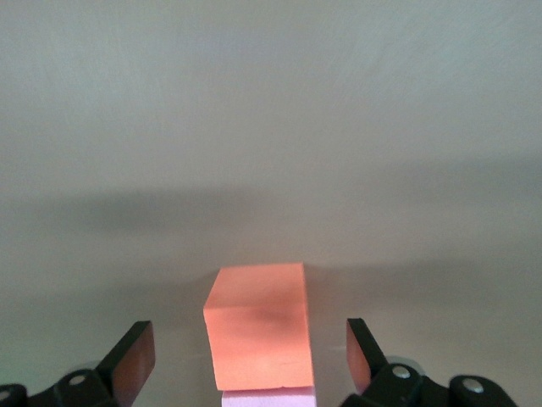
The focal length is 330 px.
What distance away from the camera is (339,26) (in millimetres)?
207

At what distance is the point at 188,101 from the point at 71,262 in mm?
159

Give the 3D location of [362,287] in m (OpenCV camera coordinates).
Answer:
(0.068, 0.063, 0.248)

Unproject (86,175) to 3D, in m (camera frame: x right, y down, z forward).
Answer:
(-0.137, -0.021, 0.240)

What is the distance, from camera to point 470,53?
20.6 cm

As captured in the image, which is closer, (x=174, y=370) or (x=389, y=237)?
(x=389, y=237)

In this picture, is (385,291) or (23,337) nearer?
(385,291)

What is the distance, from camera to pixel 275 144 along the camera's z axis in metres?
0.226

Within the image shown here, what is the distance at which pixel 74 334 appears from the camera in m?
0.275

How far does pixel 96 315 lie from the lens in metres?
0.269

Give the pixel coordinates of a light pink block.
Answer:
[267,398]

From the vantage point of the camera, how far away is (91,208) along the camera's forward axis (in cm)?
24.6

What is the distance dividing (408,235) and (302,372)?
119 millimetres

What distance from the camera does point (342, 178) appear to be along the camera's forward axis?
229mm

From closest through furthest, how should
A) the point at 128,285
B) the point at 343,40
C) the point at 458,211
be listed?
the point at 343,40, the point at 458,211, the point at 128,285

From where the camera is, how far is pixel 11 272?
0.263 meters

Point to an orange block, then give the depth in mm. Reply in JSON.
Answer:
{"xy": [258, 326], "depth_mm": 193}

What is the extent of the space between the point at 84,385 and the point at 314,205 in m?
0.171

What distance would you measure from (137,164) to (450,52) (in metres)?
0.223
